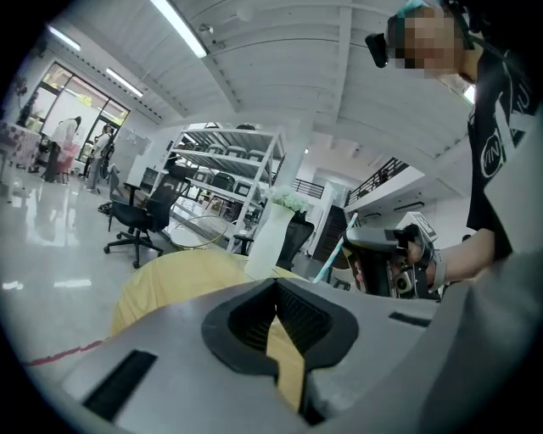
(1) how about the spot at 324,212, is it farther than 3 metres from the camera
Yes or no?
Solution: yes
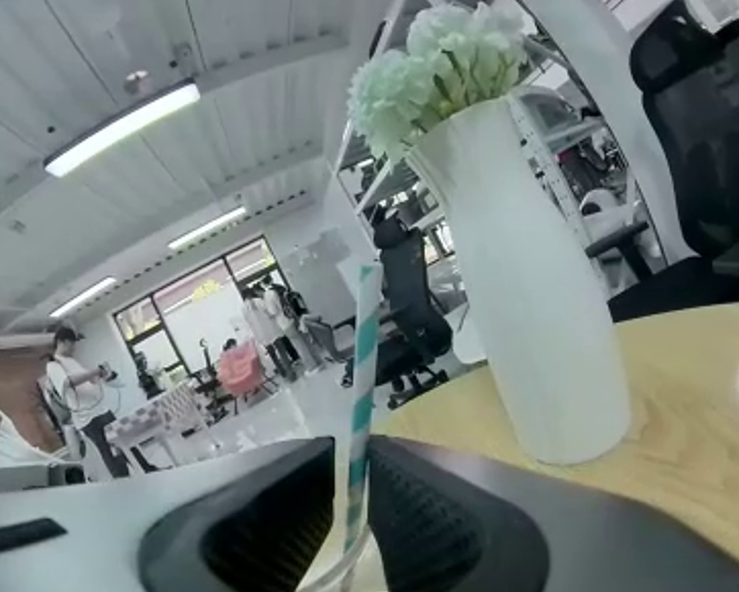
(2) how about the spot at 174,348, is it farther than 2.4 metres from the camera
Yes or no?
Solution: yes
